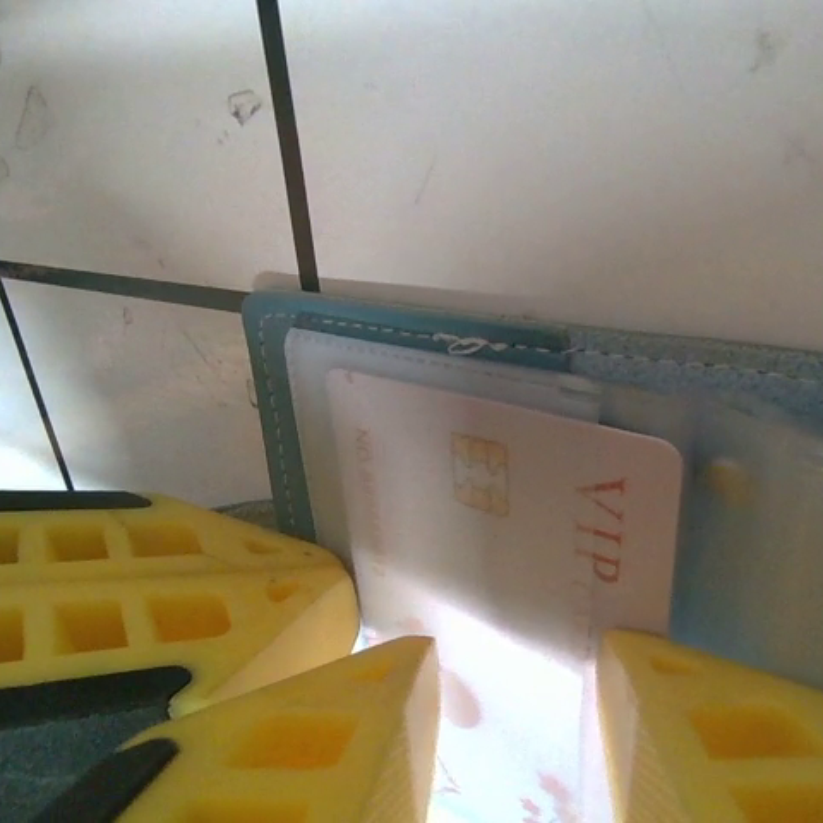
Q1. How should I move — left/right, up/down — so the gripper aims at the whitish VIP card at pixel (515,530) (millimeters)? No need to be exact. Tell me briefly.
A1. 1 mm left and 17 mm up in the tool frame.

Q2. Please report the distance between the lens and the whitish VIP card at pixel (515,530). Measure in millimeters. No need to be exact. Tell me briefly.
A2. About 93 mm from the camera.

